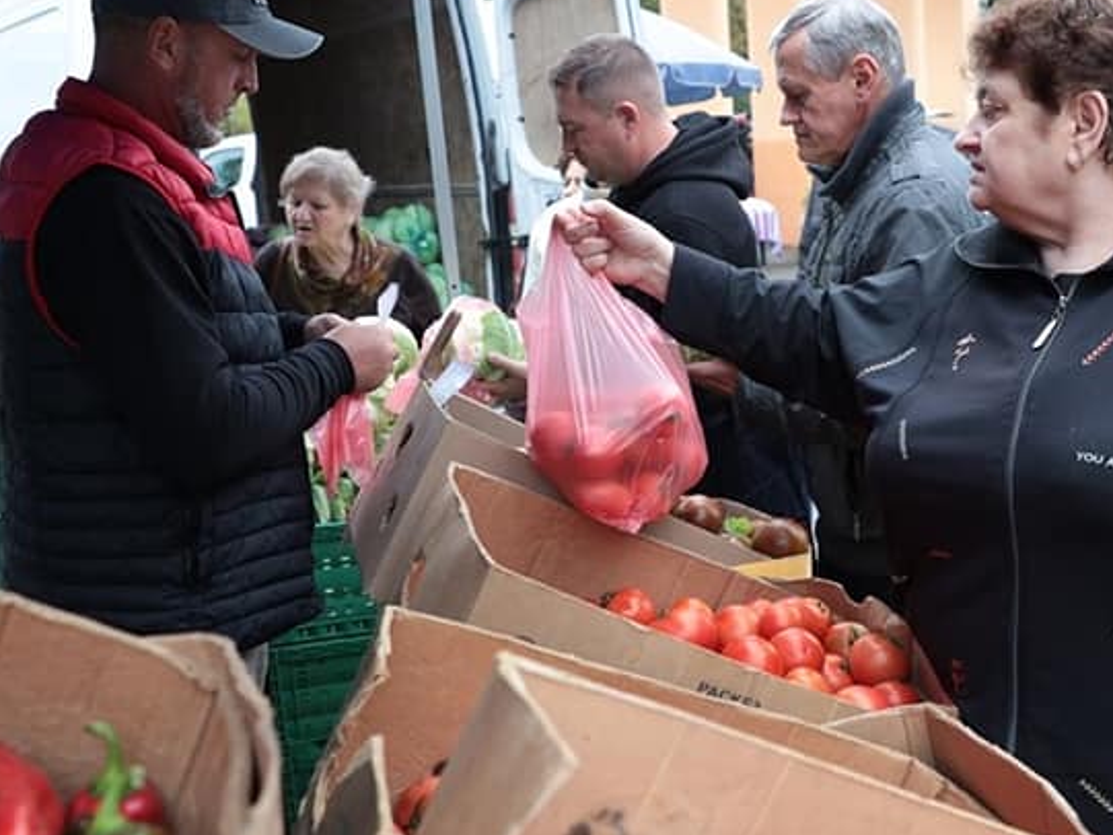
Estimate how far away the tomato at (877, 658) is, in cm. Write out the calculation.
Edges: (845, 659), (907, 660)
Physical size ≈ 10.3 cm
Size in pixels = √((907 - 845)² + (660 - 659)²) = 62 px
Focal length ≈ 1400 px
Depth = focal length × physical size / size in pixels = 1400 × 10.3 / 62 = 232.6 cm
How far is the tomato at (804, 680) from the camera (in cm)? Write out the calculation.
Edges: (781, 675), (834, 692)
Physical size ≈ 9.0 cm
Size in pixels = √((834 - 781)² + (692 - 675)²) = 56 px
Depth = focal length × physical size / size in pixels = 1400 × 9.0 / 56 = 225.0 cm
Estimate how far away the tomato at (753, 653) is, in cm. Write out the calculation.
Edges: (724, 642), (786, 668)
Physical size ≈ 11.0 cm
Size in pixels = √((786 - 724)² + (668 - 642)²) = 67 px
Depth = focal length × physical size / size in pixels = 1400 × 11.0 / 67 = 229.9 cm
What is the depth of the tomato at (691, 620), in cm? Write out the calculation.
Edges: (657, 619), (718, 643)
Physical size ≈ 11.3 cm
Size in pixels = √((718 - 657)² + (643 - 619)²) = 66 px
Depth = focal length × physical size / size in pixels = 1400 × 11.3 / 66 = 239.7 cm
